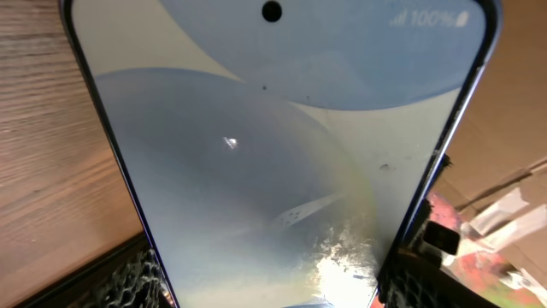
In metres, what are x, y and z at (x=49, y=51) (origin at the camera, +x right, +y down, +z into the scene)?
(-0.089, -0.041, 0.108)

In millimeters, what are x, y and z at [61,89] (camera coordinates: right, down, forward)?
(-96, -30, 124)

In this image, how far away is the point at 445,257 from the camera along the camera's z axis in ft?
1.114

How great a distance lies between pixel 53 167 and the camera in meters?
0.158

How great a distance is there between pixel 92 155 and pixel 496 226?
1032 millimetres

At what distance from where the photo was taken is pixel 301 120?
60 mm

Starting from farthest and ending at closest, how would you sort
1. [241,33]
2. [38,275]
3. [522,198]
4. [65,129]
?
[522,198] → [38,275] → [65,129] → [241,33]

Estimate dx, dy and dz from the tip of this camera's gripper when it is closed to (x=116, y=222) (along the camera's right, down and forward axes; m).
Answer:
(-0.158, 0.035, 0.183)

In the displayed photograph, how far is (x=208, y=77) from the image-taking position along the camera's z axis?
0.182ft

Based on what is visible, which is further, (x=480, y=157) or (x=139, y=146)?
(x=480, y=157)

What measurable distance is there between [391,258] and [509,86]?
0.833 meters

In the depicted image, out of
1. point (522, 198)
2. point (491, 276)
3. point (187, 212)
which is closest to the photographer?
point (187, 212)

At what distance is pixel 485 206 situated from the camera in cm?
81.7

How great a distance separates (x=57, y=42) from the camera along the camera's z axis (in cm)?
10.8

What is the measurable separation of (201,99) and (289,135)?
2.0 centimetres

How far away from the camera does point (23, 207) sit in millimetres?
167

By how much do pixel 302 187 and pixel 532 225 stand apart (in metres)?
1.009

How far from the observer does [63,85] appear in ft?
0.406

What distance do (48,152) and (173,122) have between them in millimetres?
131

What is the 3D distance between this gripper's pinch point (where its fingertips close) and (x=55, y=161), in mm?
140

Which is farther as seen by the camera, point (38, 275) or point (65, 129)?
point (38, 275)

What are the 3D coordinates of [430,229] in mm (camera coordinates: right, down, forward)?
(206, 99, 364)

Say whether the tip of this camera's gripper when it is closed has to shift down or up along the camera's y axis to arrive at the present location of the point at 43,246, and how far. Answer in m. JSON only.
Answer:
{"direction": "down", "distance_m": 0.039}

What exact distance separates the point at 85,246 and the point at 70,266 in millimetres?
36

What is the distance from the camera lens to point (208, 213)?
2.95 inches

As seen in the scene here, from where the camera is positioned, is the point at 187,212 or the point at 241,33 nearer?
the point at 241,33

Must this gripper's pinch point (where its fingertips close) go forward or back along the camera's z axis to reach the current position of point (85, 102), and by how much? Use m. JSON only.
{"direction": "forward", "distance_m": 0.043}
